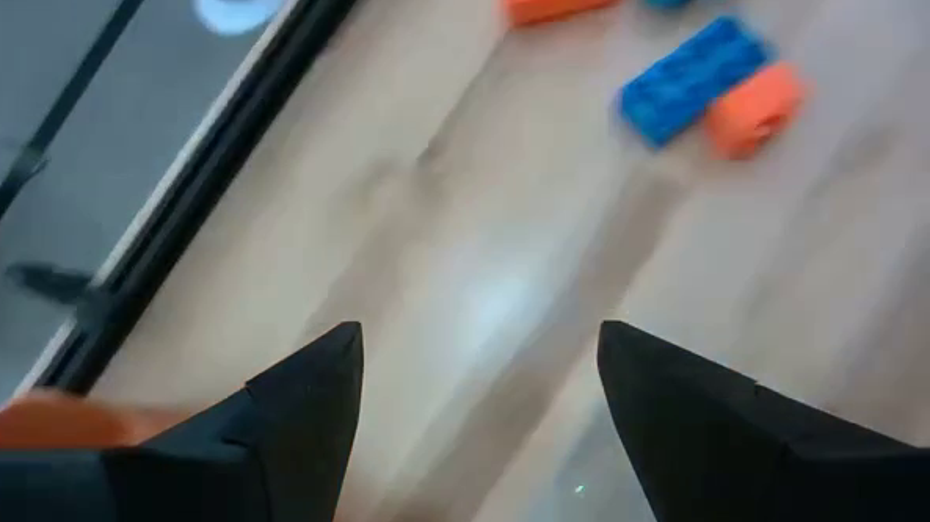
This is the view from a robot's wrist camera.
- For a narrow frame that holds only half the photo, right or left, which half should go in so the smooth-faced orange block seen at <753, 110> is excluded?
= left
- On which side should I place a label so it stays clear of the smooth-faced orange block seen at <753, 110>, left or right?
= left
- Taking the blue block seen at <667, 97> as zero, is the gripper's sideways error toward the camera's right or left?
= left
